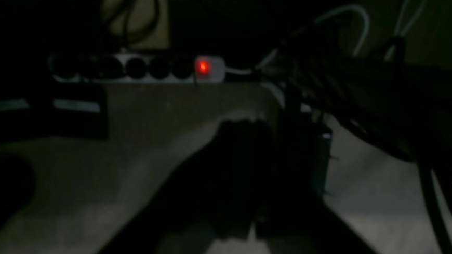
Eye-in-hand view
Prompt: Find the depth of the power strip. No need to be exact.
Response: The camera is 53 centimetres from the power strip.

Prompt: Longest visible extent of the power strip? No need to be exact.
Response: It's 32 centimetres long.

Prompt: What would you say the width of the power strip is? No need to be exact.
Response: The power strip: about 5 centimetres.

